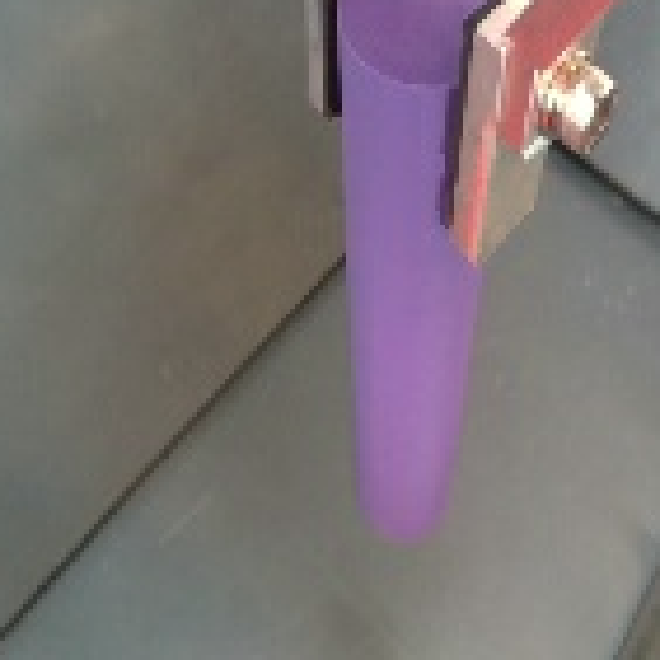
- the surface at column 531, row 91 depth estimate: 11 cm
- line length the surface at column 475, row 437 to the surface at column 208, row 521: 14 cm
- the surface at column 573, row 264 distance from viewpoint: 42 cm
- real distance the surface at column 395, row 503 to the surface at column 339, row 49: 13 cm
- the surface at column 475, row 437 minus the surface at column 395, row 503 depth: 13 cm
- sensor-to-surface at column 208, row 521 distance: 36 cm
